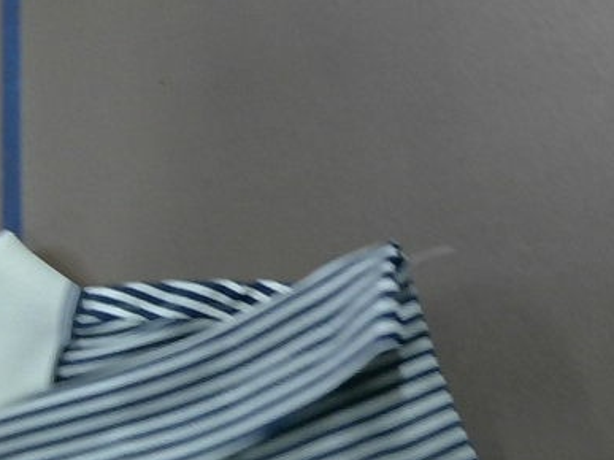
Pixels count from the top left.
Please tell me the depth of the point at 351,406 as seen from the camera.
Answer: The camera depth at the point at 351,406 is 238 mm.
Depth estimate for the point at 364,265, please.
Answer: The distance from the camera to the point at 364,265 comes out to 244 mm.
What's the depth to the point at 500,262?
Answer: The point at 500,262 has a depth from the camera of 243 mm.
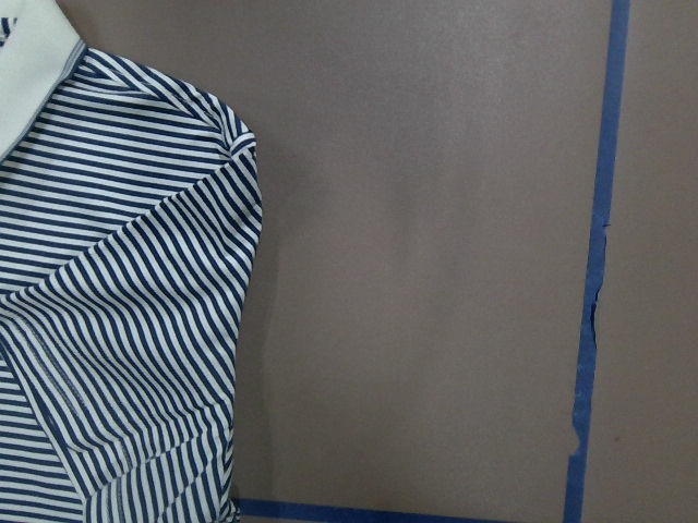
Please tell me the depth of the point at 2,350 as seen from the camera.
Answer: The camera depth at the point at 2,350 is 283 mm.
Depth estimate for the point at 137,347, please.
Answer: The distance from the camera to the point at 137,347 comes out to 272 mm.
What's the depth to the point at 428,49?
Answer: The point at 428,49 has a depth from the camera of 284 mm.
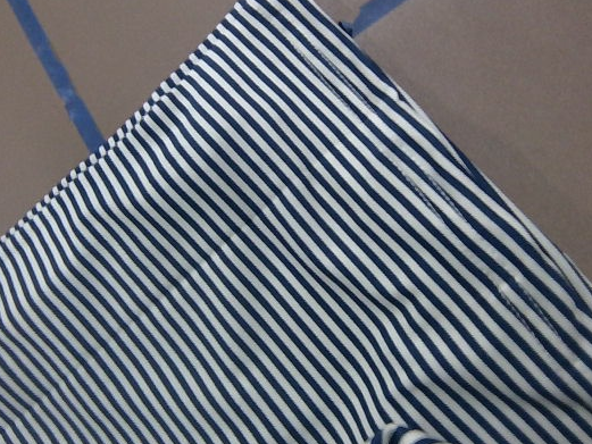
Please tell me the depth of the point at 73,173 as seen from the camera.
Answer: The camera depth at the point at 73,173 is 267 mm.
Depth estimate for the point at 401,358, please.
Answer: The distance from the camera to the point at 401,358 comes out to 216 mm.
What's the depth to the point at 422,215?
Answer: The point at 422,215 has a depth from the camera of 222 mm.
